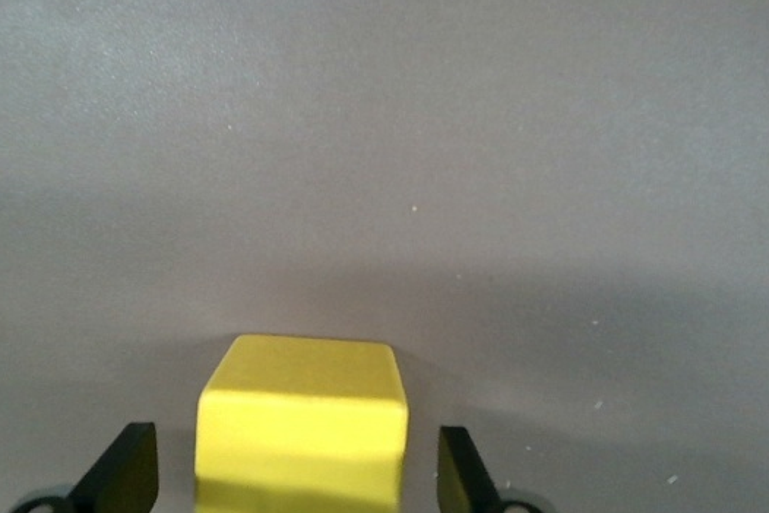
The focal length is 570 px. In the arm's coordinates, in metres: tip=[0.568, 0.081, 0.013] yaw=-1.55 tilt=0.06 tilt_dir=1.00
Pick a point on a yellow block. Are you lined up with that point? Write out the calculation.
Yellow block: at (298, 474)
Going straight down, the gripper lands at: (302, 447)
Offset right in the picture ≈ 0.001 m
Offset up in the picture ≈ 0.005 m, after correcting for the viewing angle (in raw pixels, the point is below the landing spot)
Picture right, in the arm's axes = (cos(yaw), sin(yaw)) = (cos(-1.55), sin(-1.55)) = (0.021, -1.000)
Picture up, in the arm's axes = (-sin(yaw), cos(yaw)) = (1.000, 0.021)
Move = offset right * picture right + offset up * picture up = 0.001 * (0.021, -1.000) + 0.005 * (1.000, 0.021) = (0.005, -0.001) m
Target = tip + move = (0.568, 0.081) + (0.005, -0.001) = (0.573, 0.080) m
Distance to move = sqrt(0.005^2 + (-0.001)^2) = 0.005 m
Lined up (within 0.02 m)? 0.005 < 0.02, so yes
